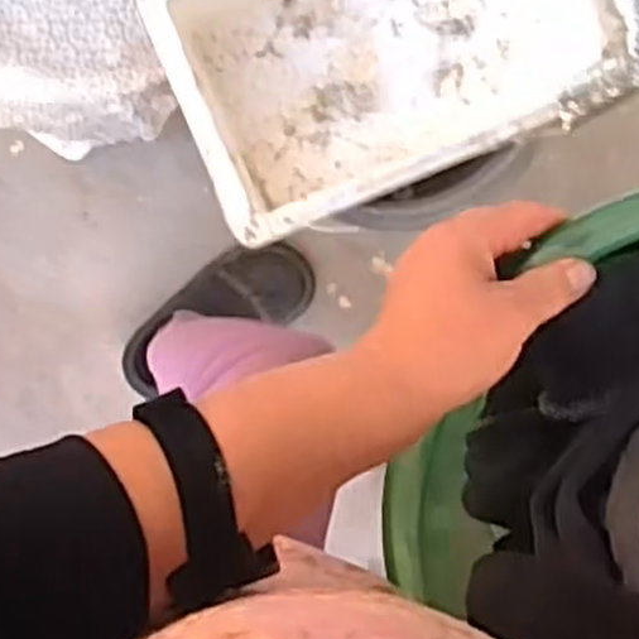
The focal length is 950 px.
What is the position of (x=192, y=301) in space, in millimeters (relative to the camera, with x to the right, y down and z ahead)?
(-165, -26, 1235)

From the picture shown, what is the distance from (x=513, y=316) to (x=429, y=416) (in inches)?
2.30

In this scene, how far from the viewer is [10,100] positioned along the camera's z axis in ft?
3.447

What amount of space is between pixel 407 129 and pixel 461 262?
0.435 metres

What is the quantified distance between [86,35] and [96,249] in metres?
0.321

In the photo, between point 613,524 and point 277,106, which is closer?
point 613,524

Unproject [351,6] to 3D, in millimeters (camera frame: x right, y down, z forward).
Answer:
(29, -275, 814)

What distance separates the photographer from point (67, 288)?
4.197 ft

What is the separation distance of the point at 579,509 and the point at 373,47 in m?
0.474

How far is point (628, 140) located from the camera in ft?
3.907

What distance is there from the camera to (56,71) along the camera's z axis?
1025mm

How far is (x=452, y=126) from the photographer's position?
0.832 metres

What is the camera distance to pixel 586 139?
119.5 centimetres

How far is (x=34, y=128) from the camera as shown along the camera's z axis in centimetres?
111.2

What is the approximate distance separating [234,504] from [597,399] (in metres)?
0.206

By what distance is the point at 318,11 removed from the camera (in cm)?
81.7

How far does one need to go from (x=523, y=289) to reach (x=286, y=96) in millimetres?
450

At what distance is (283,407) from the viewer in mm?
388

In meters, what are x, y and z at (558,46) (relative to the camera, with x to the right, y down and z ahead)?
(0.204, -0.235, 0.812)
